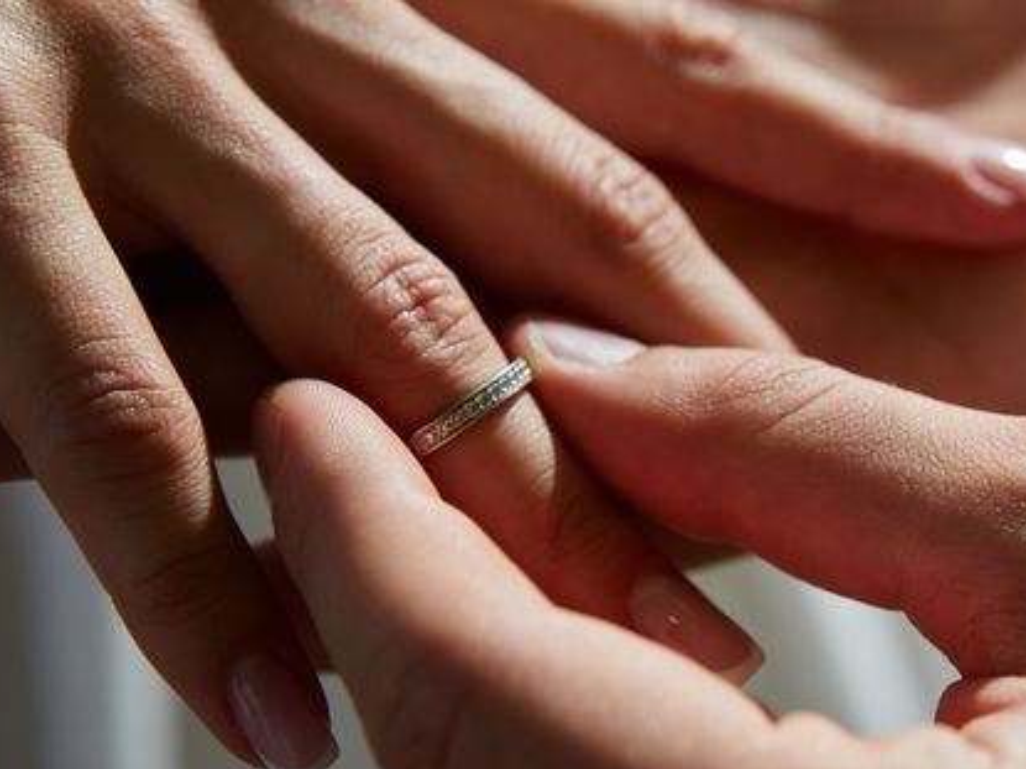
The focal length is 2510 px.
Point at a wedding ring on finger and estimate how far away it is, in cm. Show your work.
Position in the image: (473, 409)
Edges: (414, 451), (530, 367)
Size in the image = √((530 - 414)² + (451 - 367)²) = 143 px
True size ≈ 1.8 cm
Distance from the camera = focal length · true size / size in the image = 2510 · 1.8 / 143 = 31.6 cm
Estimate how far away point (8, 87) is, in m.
0.314
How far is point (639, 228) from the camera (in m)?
0.342
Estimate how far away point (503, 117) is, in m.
0.340
